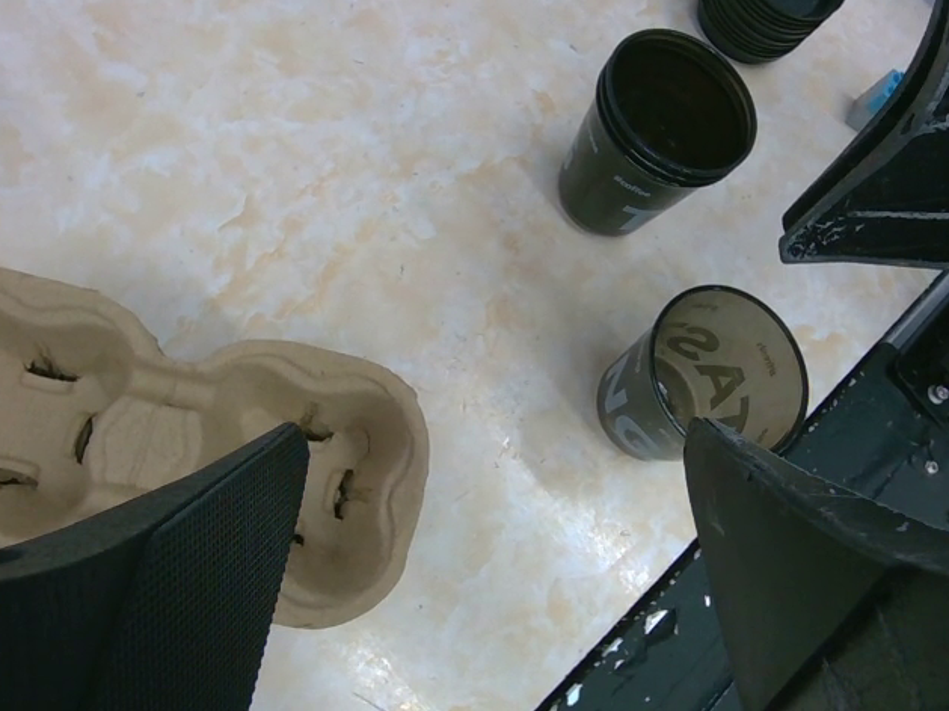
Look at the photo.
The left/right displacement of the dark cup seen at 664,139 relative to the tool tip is 93 millimetres right.
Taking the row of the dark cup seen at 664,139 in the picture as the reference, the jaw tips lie below it.
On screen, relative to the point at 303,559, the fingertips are higher.
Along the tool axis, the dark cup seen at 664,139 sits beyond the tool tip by 240 millimetres.
